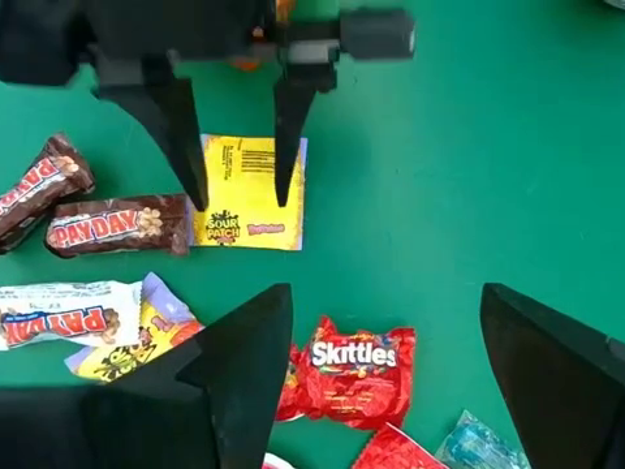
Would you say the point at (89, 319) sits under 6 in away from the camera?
no
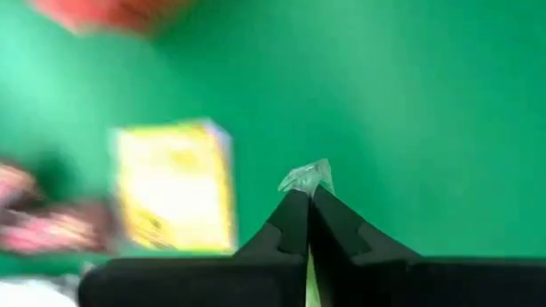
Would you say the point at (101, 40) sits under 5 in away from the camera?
no
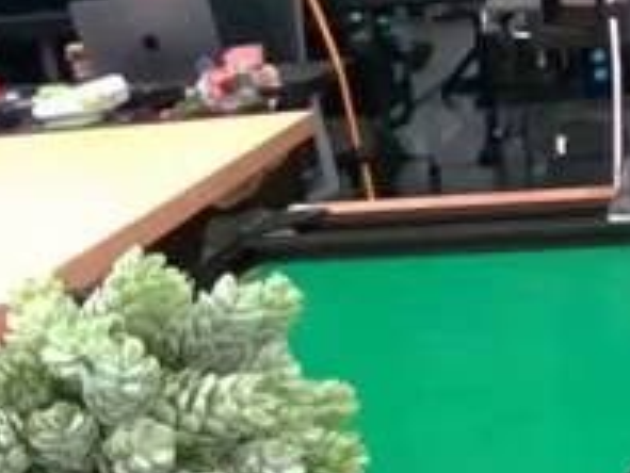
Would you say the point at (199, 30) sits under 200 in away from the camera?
yes
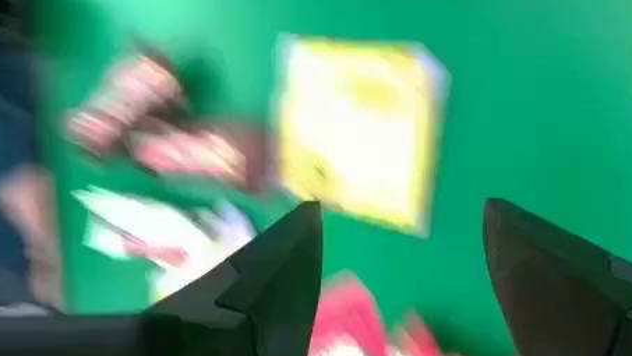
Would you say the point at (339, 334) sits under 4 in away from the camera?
no
